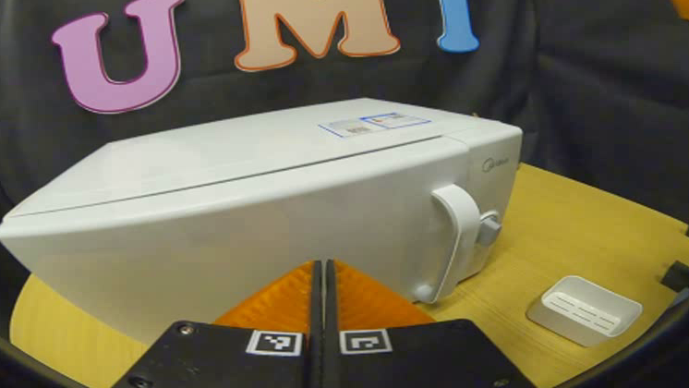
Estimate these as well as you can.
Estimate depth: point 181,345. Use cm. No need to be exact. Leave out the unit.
7
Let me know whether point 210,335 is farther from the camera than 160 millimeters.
No.
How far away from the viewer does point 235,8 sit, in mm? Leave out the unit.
429
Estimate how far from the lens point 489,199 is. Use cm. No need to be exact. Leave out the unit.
25
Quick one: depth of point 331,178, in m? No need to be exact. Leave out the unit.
0.16
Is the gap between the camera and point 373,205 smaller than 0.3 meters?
Yes.
